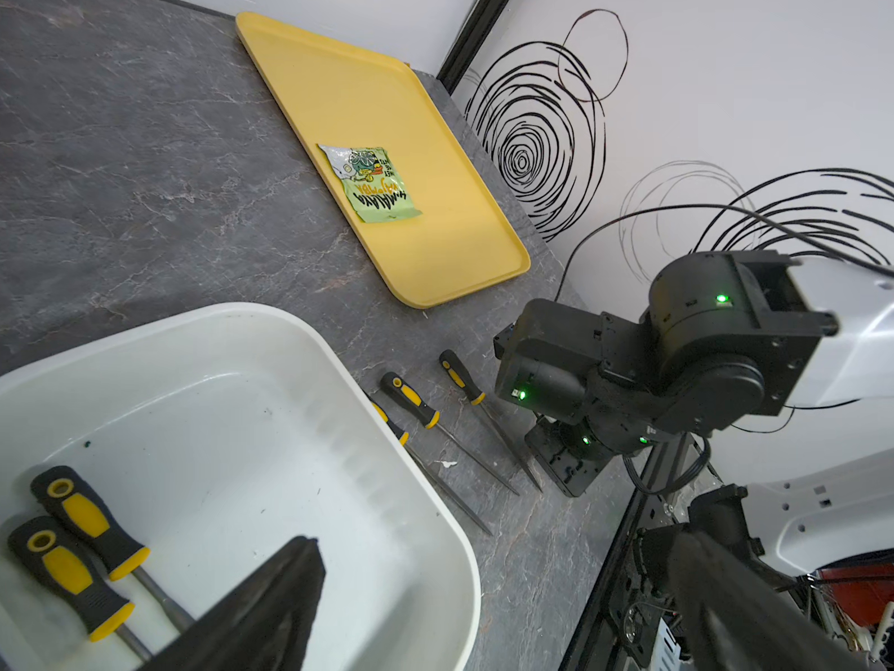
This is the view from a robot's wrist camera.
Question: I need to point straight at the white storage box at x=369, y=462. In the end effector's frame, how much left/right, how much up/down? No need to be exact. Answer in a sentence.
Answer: Go 9 cm to the left and 11 cm down.

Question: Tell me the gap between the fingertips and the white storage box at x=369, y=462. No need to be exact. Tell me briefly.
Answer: roughly 20 cm

